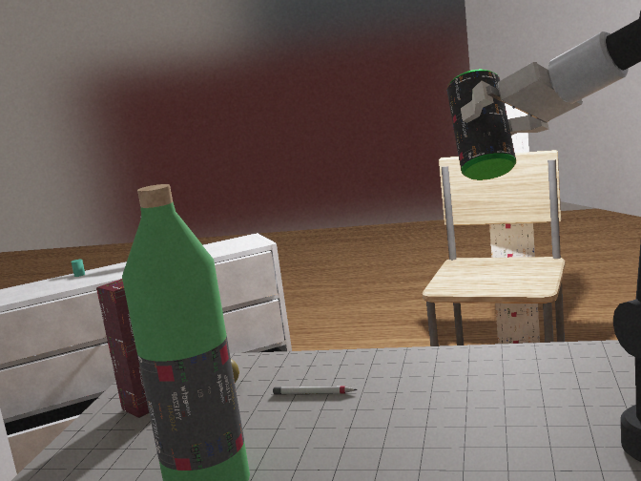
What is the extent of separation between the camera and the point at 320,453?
0.797 m

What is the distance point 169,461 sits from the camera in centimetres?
72.6

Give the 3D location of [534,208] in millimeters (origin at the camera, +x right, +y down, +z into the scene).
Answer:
(771, -115, 2676)

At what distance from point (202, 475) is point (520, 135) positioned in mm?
2219

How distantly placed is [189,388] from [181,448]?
2.46 inches

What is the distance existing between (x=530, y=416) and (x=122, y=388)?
0.499m

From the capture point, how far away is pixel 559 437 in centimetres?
76.8

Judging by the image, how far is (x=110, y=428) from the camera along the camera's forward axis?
0.919 m

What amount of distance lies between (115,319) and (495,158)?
0.493 m

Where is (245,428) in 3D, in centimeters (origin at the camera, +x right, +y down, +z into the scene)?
(-8.8, 22.1, 87.2)

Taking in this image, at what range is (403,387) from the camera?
3.028ft

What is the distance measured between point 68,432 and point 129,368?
4.33 inches

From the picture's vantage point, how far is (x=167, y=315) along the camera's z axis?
68.1 cm

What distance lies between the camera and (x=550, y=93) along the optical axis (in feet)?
2.734

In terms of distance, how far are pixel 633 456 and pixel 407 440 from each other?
22.5 cm

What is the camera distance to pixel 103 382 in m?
2.038

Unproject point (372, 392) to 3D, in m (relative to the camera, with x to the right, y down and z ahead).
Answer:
(0.064, 0.188, 0.921)

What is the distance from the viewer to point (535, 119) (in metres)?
0.914
